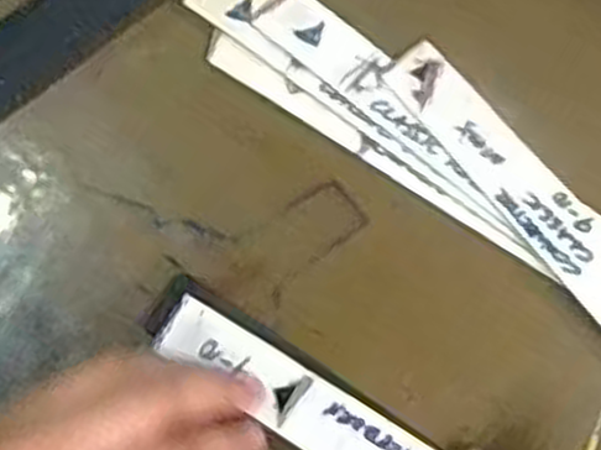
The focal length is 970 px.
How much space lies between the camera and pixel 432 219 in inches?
14.88

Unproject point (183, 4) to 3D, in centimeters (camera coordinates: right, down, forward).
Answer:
(-4.8, -9.0, 39.5)

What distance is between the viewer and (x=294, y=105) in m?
0.388

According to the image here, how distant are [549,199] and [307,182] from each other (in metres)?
0.093

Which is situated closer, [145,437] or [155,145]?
[145,437]

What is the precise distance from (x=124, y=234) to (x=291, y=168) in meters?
0.070

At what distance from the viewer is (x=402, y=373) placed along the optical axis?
369 millimetres

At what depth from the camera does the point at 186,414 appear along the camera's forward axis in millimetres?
312

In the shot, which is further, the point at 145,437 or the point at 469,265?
the point at 469,265

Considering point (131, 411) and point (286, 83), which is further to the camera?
point (286, 83)

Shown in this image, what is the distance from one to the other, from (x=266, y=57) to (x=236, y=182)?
2.07 inches

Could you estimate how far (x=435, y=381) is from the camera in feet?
1.209

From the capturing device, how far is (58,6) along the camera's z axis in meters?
0.397

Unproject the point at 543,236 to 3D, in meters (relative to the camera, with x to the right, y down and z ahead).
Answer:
(0.092, 0.004, 0.373)

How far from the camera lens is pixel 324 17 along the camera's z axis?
394 mm

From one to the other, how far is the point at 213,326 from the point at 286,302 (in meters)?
0.030

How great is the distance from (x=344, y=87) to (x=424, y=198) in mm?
55

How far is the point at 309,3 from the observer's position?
0.396 meters

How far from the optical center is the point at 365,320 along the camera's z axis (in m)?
0.372

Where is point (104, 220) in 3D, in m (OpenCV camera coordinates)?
(-0.077, -0.002, 0.381)

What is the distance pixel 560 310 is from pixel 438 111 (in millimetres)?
89
